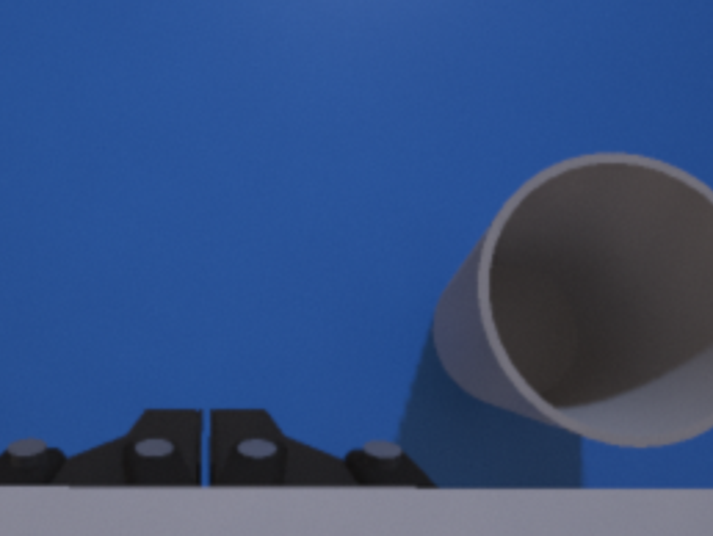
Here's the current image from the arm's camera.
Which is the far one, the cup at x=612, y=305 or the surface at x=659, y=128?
The surface at x=659, y=128.

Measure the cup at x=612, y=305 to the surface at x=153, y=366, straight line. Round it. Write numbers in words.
Seven inches.

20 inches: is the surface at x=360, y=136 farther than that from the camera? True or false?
False.

